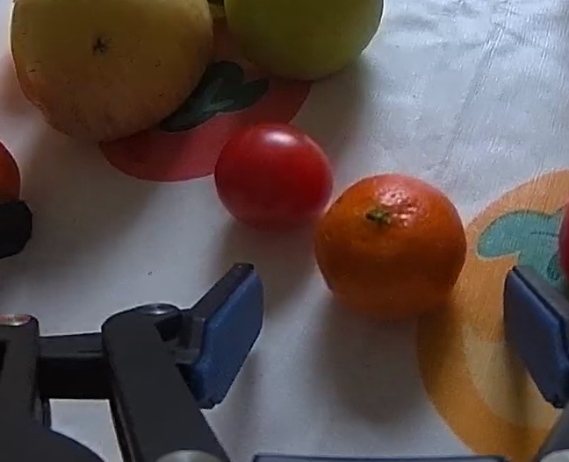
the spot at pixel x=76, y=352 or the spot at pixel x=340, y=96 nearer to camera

spot at pixel x=76, y=352

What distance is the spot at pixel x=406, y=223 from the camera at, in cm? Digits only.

15.0

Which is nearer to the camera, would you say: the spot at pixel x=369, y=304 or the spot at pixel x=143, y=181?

spot at pixel x=369, y=304

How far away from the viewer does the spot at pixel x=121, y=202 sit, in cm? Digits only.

21.3

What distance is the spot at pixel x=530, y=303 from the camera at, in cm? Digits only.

11.7

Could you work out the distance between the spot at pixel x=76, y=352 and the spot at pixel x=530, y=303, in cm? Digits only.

8.0

